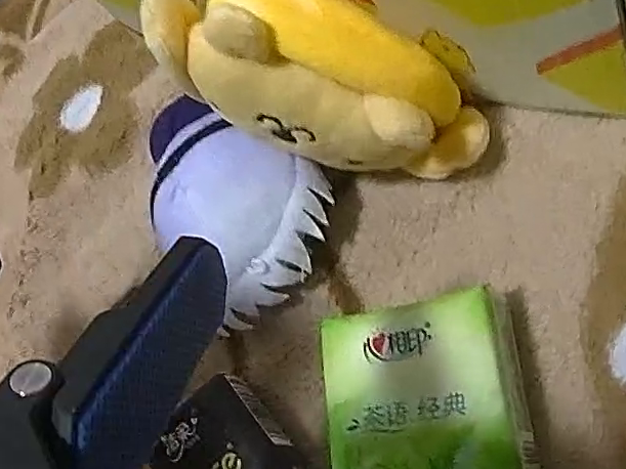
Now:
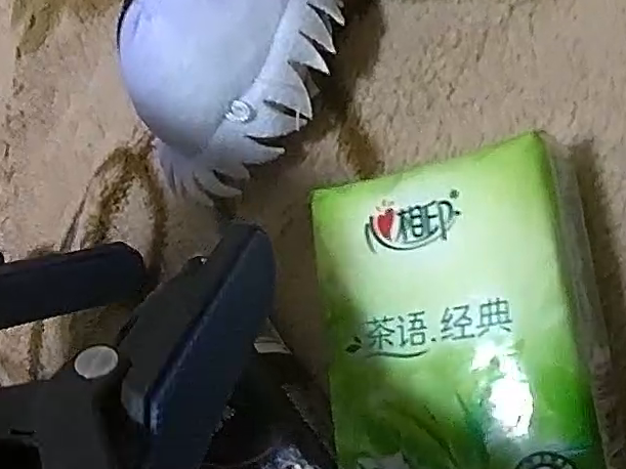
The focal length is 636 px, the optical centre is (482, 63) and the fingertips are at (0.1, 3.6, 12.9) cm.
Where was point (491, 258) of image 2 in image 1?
[452, 366]
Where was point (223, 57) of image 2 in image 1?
[246, 226]
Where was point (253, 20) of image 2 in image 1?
[268, 199]
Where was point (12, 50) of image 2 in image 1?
[23, 192]
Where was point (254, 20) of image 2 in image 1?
[268, 199]
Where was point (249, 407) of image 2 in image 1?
out of view
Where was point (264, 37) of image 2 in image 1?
[276, 211]
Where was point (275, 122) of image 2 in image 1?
[284, 275]
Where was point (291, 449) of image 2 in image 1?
out of view
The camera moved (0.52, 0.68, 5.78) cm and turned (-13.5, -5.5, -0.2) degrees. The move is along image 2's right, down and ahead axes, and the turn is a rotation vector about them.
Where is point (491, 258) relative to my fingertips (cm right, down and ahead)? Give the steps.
In image 1: (452, 366)
Lens distortion: too large to triangulate
Depth ≈ 10.6 cm
Right of the camera ≈ 0.1 cm
Down from the camera ≈ 3.4 cm
Offset = (right, down, depth) - fingertips = (0.1, 3.4, 10.6) - (0.1, 3.6, 12.9) = (0.0, -0.2, -2.3) cm
Would closing now pinch that exact spot? yes
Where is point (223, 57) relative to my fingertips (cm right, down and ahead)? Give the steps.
In image 1: (246, 226)
Lens distortion: large, but it mostly cancels out here
Corrected for the turn = (246, 226) rotated by (13.5, 5.5, 0.2) degrees = (319, 69)
Disparity in x = 319 - 223 = 96 px
Pixels from centre = 319 - 482 = -163 px
Depth = (focal length · move right - pixels from centre · move ahead) / disparity = (636 · 0.52 - (-163) · 5.78) / 96 = (330.72 - (-942.14)) / 96 = 1272.86 / 96 = 13.3 cm
Right of the camera ≈ -5.7 cm
Down from the camera ≈ -0.1 cm
Offset = (right, down, depth) - fingertips = (-5.7, -0.1, 13.3) - (0.1, 3.6, 12.9) = (-5.8, -3.7, 0.4) cm
Would closing now pinch that exact spot? no
